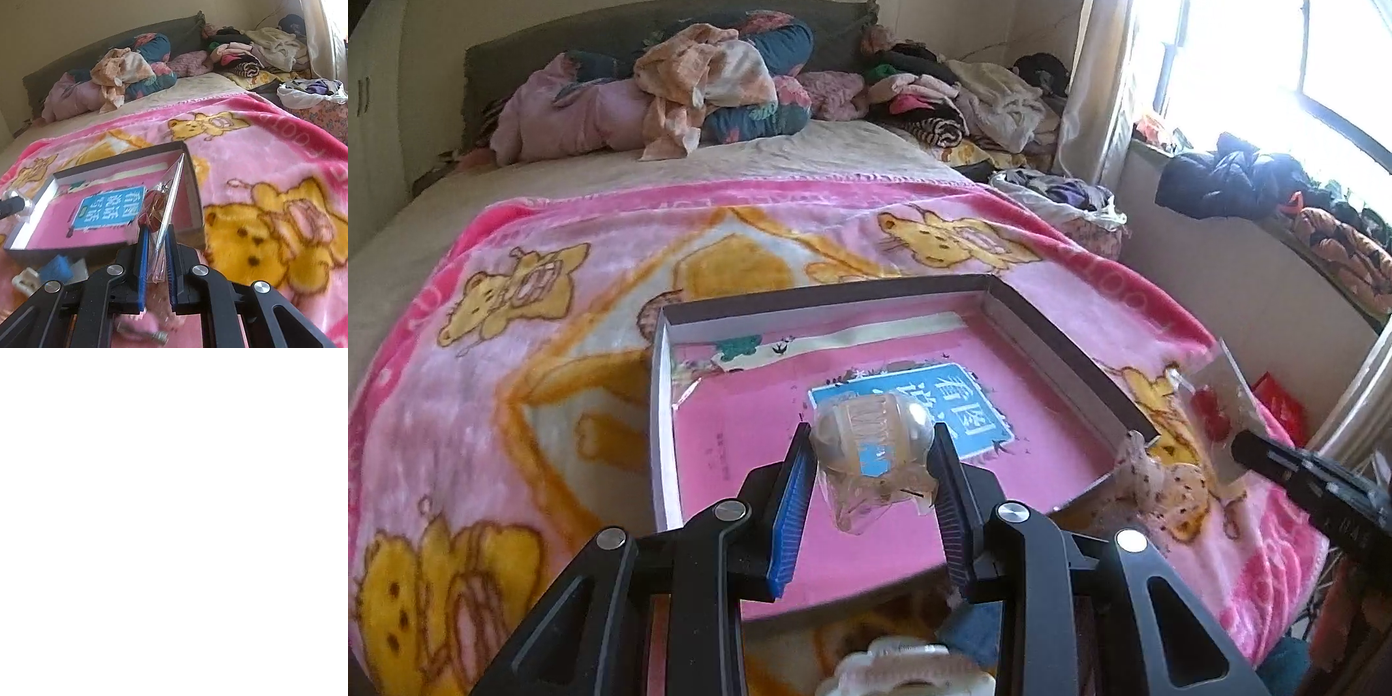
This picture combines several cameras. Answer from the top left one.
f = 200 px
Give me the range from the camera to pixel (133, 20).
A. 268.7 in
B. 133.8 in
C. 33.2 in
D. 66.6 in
D.
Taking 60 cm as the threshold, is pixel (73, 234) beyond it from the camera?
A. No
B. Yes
A.
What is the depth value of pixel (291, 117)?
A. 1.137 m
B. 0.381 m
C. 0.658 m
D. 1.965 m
B.
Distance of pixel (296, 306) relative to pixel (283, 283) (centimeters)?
3.1 cm.
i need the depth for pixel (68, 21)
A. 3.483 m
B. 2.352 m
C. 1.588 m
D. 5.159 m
C.
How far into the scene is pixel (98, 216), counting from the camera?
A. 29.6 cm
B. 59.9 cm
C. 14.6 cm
A.
